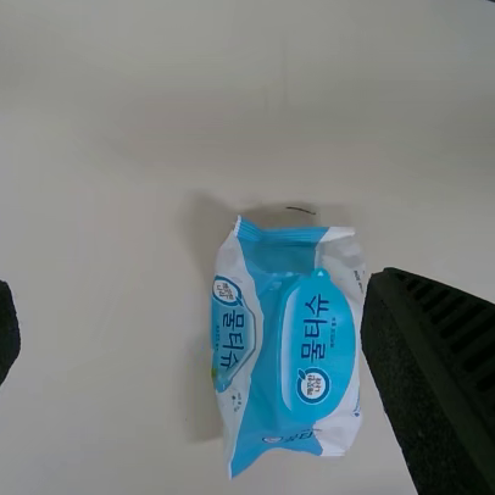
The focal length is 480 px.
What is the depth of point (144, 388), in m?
0.277
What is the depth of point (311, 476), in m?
0.315
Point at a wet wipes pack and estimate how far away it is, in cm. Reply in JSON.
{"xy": [289, 284], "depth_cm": 25.3}
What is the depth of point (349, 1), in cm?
34.5
